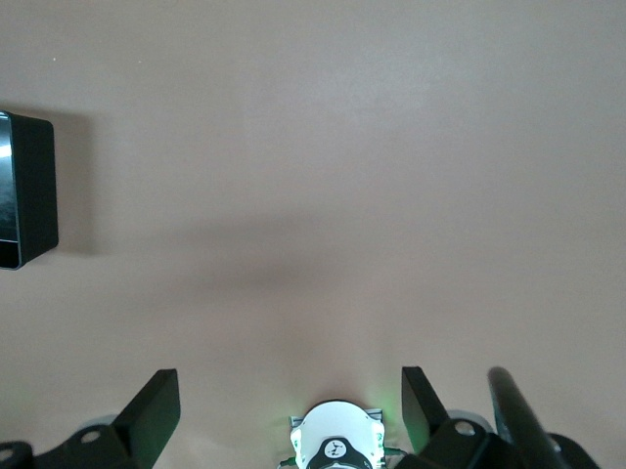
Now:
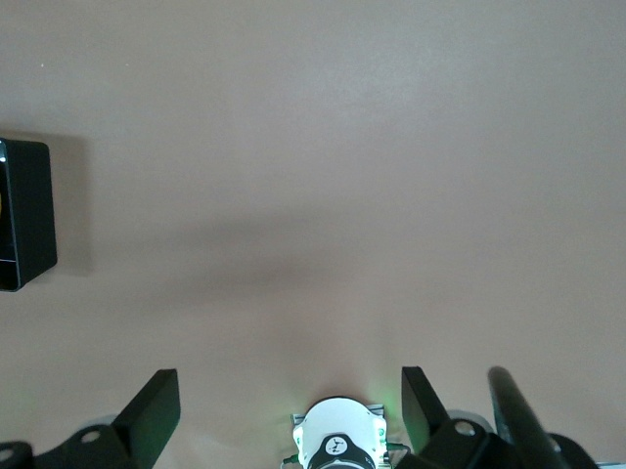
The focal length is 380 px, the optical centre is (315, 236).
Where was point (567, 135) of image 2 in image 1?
[572, 147]
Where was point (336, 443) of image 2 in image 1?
[336, 446]
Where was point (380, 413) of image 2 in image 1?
[378, 418]
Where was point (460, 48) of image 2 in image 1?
[470, 58]
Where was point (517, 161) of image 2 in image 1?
[523, 171]
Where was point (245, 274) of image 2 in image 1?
[249, 274]
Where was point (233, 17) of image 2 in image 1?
[247, 18]
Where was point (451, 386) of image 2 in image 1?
[450, 392]
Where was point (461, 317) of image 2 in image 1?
[462, 323]
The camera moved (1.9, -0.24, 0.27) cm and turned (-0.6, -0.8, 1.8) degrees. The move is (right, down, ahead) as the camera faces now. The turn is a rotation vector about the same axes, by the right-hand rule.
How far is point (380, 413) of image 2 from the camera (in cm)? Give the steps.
In image 1: (378, 418)
Lens distortion: small
Corrected for the turn = (378, 418) rotated by (0.6, 0.8, -1.8) degrees = (389, 411)
Shift in x = 389 - 380 = 9 px, too small to triangulate
Estimated depth ≈ 75.8 cm
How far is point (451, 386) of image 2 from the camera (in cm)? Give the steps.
In image 1: (450, 392)
Lens distortion: small
Corrected for the turn = (450, 392) rotated by (0.6, 0.8, -1.8) degrees = (460, 384)
Shift in x = 460 - 451 = 9 px, too small to triangulate
Estimated depth ≈ 73.8 cm
